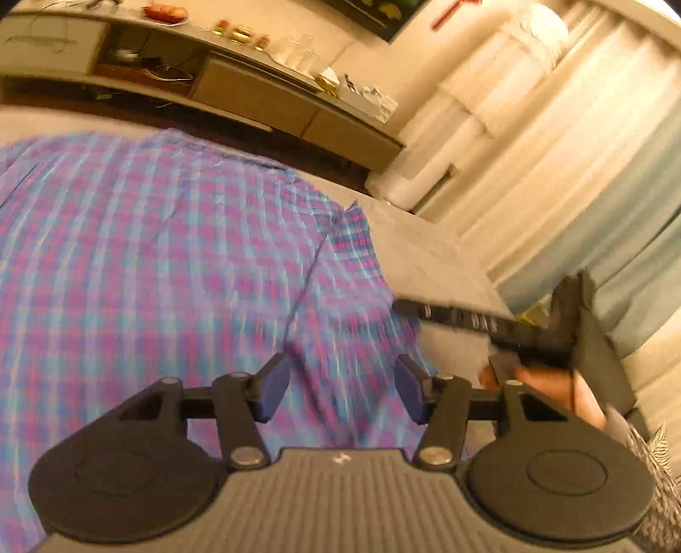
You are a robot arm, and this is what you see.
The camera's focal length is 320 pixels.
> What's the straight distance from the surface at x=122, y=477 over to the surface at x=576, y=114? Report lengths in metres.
2.302 m.
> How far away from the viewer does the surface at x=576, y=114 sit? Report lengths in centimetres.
136.2 cm.
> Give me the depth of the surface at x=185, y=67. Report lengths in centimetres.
113.7 cm.
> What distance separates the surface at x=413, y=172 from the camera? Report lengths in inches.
76.3 in.
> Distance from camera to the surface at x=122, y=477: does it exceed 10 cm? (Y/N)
N.
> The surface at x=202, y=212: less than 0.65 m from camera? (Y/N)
Y.
